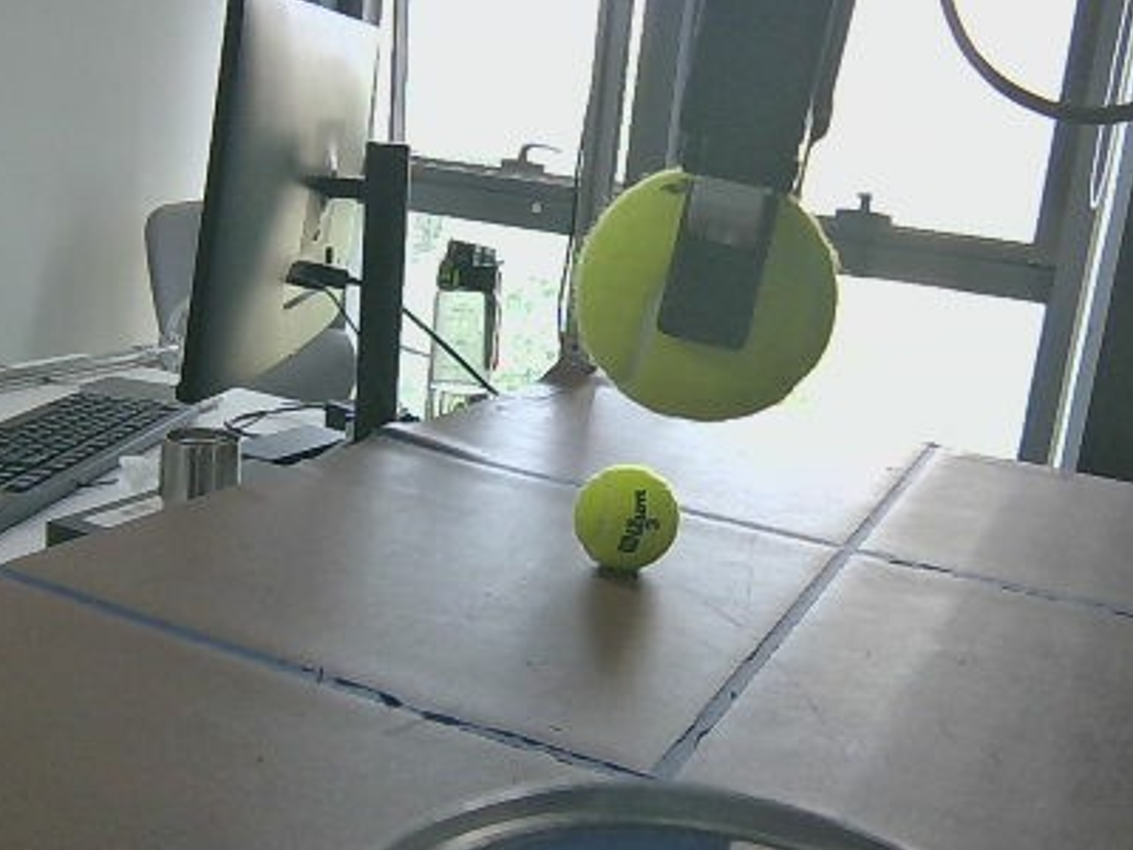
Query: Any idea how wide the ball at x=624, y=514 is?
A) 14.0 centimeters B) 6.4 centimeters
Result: B)
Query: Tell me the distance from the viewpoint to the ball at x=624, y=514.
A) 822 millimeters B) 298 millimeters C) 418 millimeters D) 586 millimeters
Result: A)
